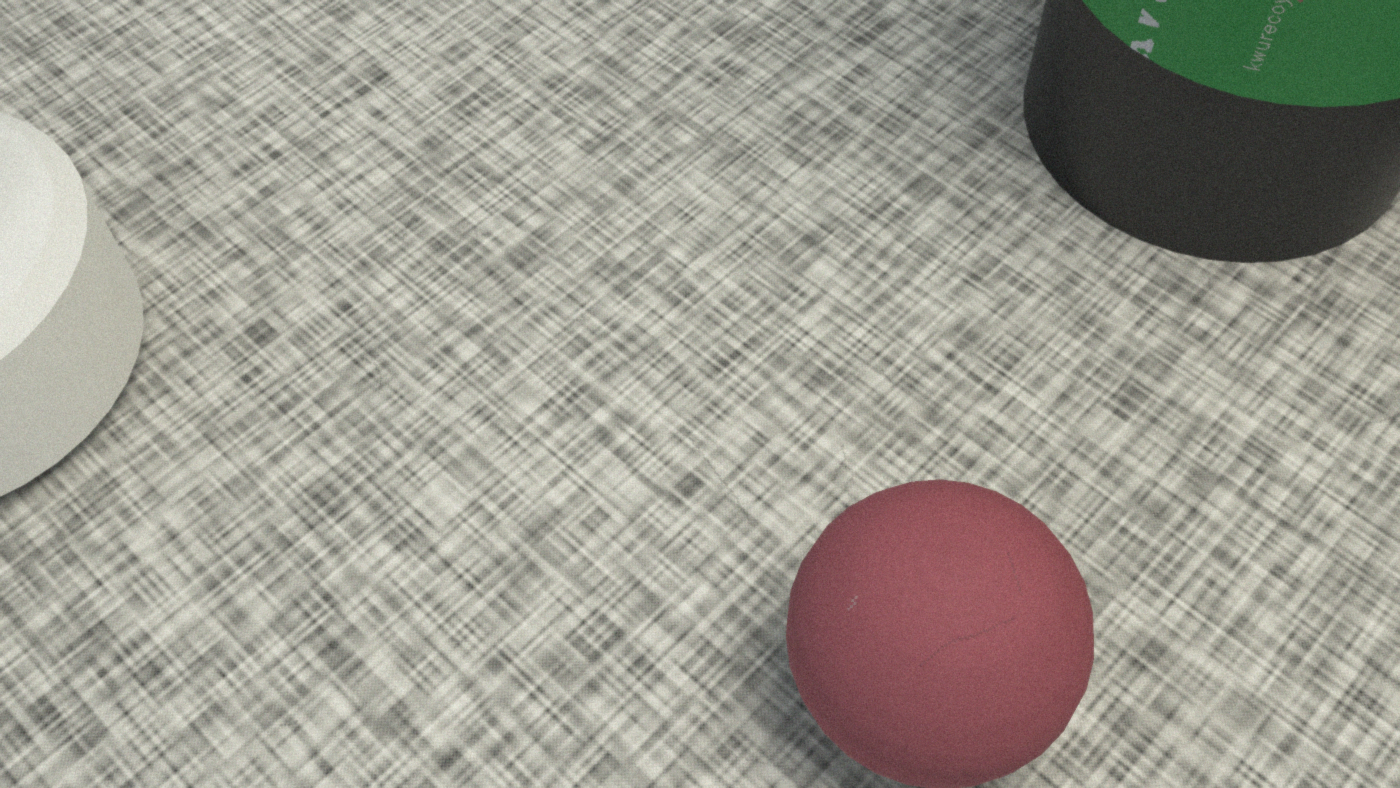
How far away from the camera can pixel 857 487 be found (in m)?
0.236

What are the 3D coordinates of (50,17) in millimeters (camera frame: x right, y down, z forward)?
(-142, -83, 306)

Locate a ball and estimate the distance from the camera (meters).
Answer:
(940,634), 0.176 meters

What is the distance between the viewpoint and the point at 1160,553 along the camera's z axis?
228mm

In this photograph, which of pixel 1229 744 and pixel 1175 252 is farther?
pixel 1175 252

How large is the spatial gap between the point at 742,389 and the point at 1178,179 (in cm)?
8.7

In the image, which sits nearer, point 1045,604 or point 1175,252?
point 1045,604

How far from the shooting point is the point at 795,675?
0.194 m

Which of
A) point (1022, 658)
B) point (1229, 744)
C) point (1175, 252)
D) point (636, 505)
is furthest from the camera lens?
point (1175, 252)

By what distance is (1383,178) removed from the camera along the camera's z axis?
0.250 metres

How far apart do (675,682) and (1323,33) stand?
5.61 inches

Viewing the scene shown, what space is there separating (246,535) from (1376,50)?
0.198 metres

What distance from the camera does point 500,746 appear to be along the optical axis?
0.692ft

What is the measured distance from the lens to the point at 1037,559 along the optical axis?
0.183 meters

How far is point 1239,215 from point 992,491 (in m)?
0.092

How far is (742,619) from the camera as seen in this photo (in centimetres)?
22.2

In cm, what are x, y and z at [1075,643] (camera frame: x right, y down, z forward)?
(4.9, 3.3, 18.3)

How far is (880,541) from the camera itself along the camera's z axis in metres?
0.184
